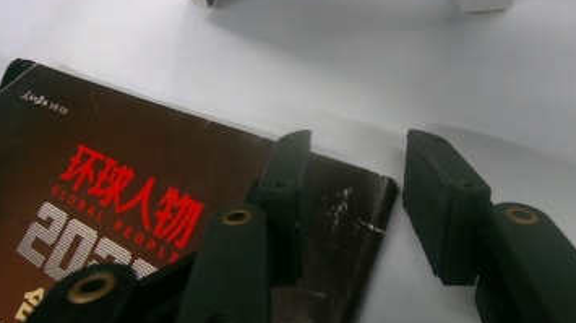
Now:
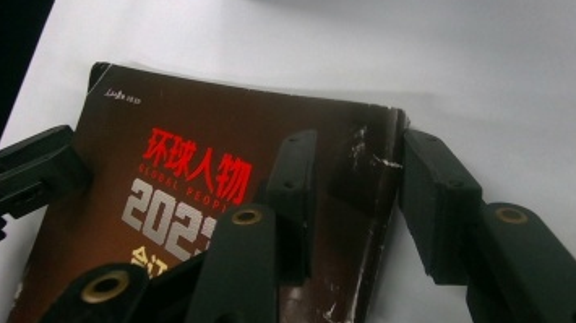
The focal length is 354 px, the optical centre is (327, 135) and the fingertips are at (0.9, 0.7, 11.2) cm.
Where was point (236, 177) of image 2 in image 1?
[181, 216]
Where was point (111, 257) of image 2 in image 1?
out of view
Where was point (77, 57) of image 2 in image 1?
out of view
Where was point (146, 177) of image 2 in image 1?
[61, 203]
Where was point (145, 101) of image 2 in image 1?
[73, 112]
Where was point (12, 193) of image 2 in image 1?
out of view
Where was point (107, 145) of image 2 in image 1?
[12, 156]
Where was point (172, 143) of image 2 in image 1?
[103, 166]
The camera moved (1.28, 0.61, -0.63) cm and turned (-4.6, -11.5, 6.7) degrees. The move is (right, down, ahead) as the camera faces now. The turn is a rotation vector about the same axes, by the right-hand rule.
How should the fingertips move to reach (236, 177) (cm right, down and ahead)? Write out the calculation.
Same point in image 1: (181, 216)
Lens distortion: small
Without the rotation = (181, 216) rotated by (4.6, 11.5, -6.7) degrees = (268, 194)
Parallax in x = 268 - 236 = 32 px
Pixels from centre = 268 - 327 = -59 px
Depth = (focal length · move right - pixels from centre · move ahead) / parallax = (354 · 1.28 - (-59) · (-0.63)) / 32 = (453.12 - 37.17) / 32 = 415.95 / 32 = 13.0 cm
Right of the camera = (x - centre x) · depth / focal length = (236 - 327) · 13.0 / 354 = -3.3 cm
Down from the camera = (y - centre y) · depth / focal length = (177 - 135) · 13.0 / 354 = 1.5 cm
From the fingertips = (right, down, depth) - fingertips = (-3.3, 1.5, 13.0) - (0.9, 0.7, 11.2) = (-4.2, 0.8, 1.8) cm
If I closed now, would that point be between the fingertips? maybe
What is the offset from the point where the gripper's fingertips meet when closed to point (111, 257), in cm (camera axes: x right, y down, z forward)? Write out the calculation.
Same point in image 1: out of view, so can't triangulate
Estimated depth ≈ 17.6 cm
Right of the camera ≈ -10.9 cm
Down from the camera ≈ 6.1 cm
From the fingertips = (right, down, depth) - fingertips = (-10.9, 6.1, 17.6) - (0.9, 0.7, 11.2) = (-11.8, 5.4, 6.4) cm
If I closed now, would that point be between the fingertips? no
